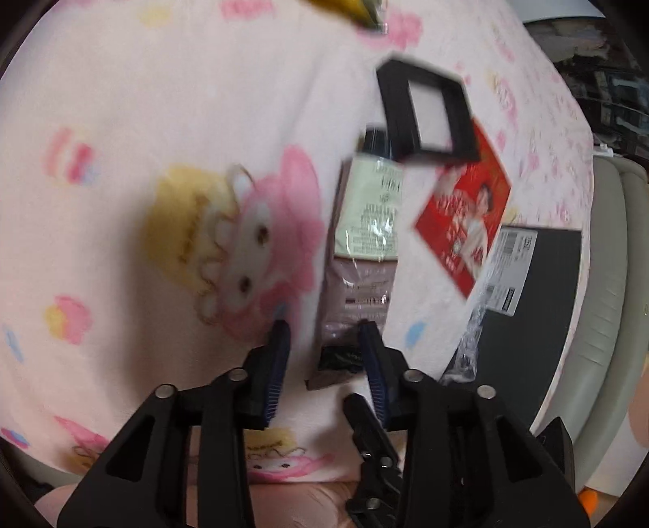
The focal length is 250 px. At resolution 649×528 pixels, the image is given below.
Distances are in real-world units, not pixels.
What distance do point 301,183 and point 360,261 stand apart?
43 millimetres

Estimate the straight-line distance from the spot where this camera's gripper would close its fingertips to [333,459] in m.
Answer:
0.12

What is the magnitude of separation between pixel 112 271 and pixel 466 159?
0.20 metres

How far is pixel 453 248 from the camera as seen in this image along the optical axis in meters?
0.16

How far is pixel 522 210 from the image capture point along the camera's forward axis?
0.25 m

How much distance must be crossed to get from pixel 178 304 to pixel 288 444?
11.6 cm

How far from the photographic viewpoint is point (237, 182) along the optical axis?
0.09 m

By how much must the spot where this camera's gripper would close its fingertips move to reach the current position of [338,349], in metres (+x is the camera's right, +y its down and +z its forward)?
(0.008, 0.008, -0.011)

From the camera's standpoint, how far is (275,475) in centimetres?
13.8

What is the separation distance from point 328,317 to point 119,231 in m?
0.10

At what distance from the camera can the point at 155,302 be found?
81 millimetres

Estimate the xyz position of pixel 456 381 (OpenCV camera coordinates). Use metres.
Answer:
(0.119, 0.102, 0.180)

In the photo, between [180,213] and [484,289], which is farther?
[484,289]

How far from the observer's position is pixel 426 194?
0.450 feet

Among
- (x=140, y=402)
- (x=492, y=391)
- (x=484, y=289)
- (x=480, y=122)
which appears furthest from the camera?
(x=484, y=289)

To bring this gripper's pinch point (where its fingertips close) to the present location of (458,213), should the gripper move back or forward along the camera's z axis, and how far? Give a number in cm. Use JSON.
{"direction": "forward", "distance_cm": 2.4}

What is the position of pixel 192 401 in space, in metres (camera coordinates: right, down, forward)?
(-0.042, 0.044, 0.064)

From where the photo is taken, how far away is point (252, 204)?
0.309ft

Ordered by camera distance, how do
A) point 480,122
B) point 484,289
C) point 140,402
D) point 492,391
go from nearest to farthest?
point 492,391
point 140,402
point 480,122
point 484,289

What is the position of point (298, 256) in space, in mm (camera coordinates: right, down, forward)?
(-10, -4, 108)

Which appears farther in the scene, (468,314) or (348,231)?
(468,314)

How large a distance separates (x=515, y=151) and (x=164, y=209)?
1.127ft

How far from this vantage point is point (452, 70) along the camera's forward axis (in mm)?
138

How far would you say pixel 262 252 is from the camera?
0.329 feet

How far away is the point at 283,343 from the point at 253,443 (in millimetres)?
84

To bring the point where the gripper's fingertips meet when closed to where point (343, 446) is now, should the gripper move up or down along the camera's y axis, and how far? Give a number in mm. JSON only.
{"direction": "down", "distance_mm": 106}

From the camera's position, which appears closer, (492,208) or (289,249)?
(289,249)
